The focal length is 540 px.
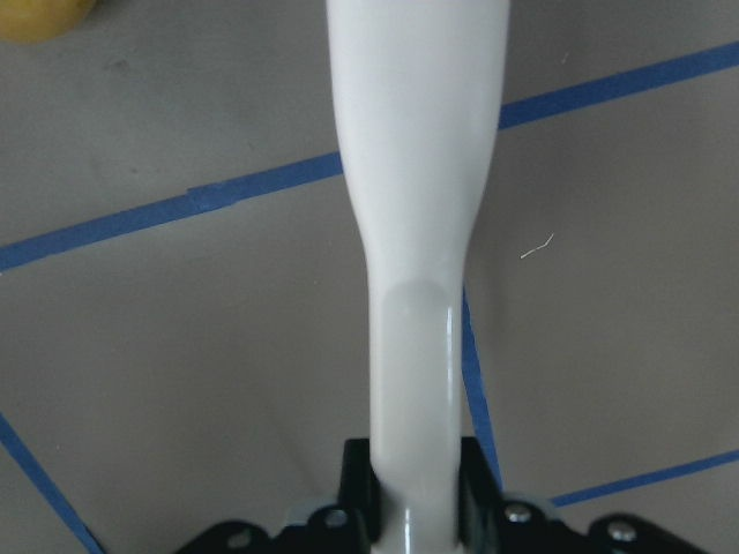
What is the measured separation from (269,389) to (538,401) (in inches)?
5.81

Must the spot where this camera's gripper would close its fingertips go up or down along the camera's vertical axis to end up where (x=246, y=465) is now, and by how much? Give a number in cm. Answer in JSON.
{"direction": "down", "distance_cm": 4.6}

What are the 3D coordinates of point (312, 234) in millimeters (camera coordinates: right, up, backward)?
(-26, 20, -240)

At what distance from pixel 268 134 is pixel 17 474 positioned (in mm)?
230

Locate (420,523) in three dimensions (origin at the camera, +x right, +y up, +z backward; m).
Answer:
(0.013, -0.065, -0.141)

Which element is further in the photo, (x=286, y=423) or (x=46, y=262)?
(x=286, y=423)

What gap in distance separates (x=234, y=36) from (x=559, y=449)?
0.910 feet

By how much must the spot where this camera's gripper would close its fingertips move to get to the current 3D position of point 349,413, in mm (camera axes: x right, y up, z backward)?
(-24, -15, -128)

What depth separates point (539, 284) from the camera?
0.264 meters

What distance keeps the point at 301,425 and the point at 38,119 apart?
7.38 inches

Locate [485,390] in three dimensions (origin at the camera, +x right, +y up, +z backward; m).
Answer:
(0.062, -0.061, -0.290)

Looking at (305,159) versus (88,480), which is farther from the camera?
(88,480)

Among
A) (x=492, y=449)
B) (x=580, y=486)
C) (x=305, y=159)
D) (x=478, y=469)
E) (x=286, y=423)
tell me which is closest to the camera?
(x=478, y=469)

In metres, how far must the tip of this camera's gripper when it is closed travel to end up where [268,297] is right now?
0.120

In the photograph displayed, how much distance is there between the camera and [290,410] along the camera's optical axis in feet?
0.931

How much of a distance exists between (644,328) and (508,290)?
0.270 feet

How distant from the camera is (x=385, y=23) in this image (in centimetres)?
12.9

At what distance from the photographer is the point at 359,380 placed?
27.9 cm

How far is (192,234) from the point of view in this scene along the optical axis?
23.4 centimetres

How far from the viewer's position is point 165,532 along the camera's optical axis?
1.037ft

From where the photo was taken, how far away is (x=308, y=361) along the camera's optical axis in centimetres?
27.1

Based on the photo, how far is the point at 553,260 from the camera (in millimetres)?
258

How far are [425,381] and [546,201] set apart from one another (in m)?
0.139

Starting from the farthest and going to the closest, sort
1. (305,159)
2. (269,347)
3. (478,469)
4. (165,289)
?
(269,347), (165,289), (305,159), (478,469)

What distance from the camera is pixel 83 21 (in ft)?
0.633

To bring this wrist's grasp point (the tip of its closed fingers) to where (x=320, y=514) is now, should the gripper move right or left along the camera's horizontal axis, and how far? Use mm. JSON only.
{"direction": "left", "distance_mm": 23}

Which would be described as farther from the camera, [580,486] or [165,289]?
[580,486]
